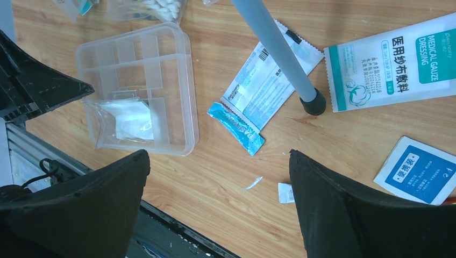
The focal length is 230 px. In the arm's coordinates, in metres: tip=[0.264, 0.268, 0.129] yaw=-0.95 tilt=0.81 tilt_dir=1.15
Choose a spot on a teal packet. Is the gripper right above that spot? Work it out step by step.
Teal packet: at (250, 140)
Where the gripper would land: (271, 125)
Error right in the image: about -0.023 m
Error up in the image: about -0.018 m
Image right, in the arm's axes = (cos(yaw), sin(yaw)) = (cos(-0.95), sin(-0.95)) = (0.582, -0.813)
Image up, in the arm's axes = (-sin(yaw), cos(yaw)) = (0.813, 0.582)
Move = error right * image right + error up * image up = -0.023 * (0.582, -0.813) + (-0.018) * (0.813, 0.582) = (-0.028, 0.008) m
New position = tip + move = (0.264, 0.268) + (-0.028, 0.008) = (0.236, 0.276) m
Length of the move = sqrt((-0.028)^2 + 0.008^2) = 0.029 m
Lined up (within 0.02 m)? 0.029 >= 0.02, so no
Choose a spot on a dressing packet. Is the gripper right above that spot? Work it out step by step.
Dressing packet: at (393, 67)
Where the gripper would land: (271, 125)
Error right in the image: about 0.102 m
Error up in the image: about 0.058 m
Image right, in the arm's axes = (cos(yaw), sin(yaw)) = (cos(-0.95), sin(-0.95)) = (0.582, -0.813)
Image up, in the arm's axes = (-sin(yaw), cos(yaw)) = (0.813, 0.582)
Move = error right * image right + error up * image up = 0.102 * (0.582, -0.813) + 0.058 * (0.813, 0.582) = (0.107, -0.049) m
New position = tip + move = (0.264, 0.268) + (0.107, -0.049) = (0.371, 0.219) m
Length of the move = sqrt(0.107^2 + (-0.049)^2) = 0.118 m
Lined up (within 0.02 m)? 0.118 >= 0.02, so no
